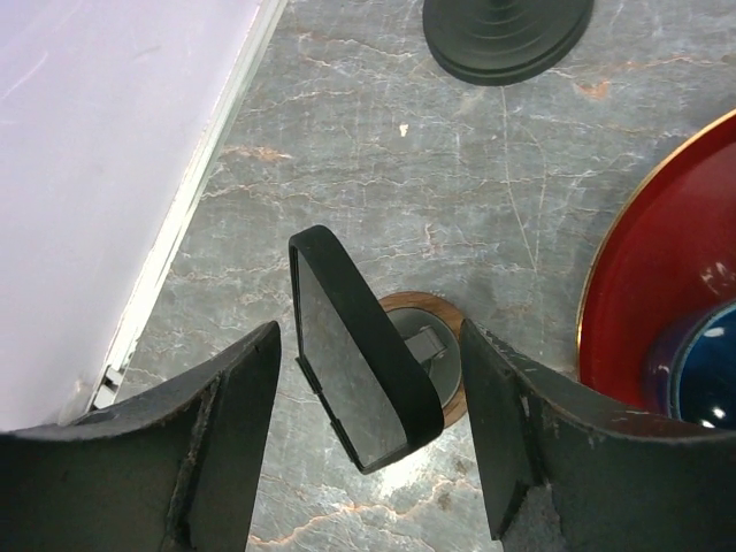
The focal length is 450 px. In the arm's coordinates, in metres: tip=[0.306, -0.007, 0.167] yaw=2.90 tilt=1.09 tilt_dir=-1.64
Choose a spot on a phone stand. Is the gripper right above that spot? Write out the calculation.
Phone stand: at (428, 344)
Where the gripper would land: (369, 334)
Gap right in the picture ≈ -0.012 m (measured parallel to the ground, though from here the point appears right of the landing spot)
Gap up in the picture ≈ 0.002 m
Picture right, in the arm's axes = (cos(yaw), sin(yaw)) = (cos(2.90), sin(2.90)) = (-0.971, 0.239)
Picture up, in the arm's axes = (-sin(yaw), cos(yaw)) = (-0.239, -0.971)
Move = gap right × picture right + gap up × picture up = -0.012 × (-0.971, 0.239) + 0.002 × (-0.239, -0.971) = (0.011, -0.005) m
New position = tip + move = (0.306, -0.007) + (0.011, -0.005) = (0.317, -0.012) m
Length of the move = √(0.011² + (-0.005)²) = 0.012 m
Lined up (within 0.02 m)? 0.012 < 0.02, so yes
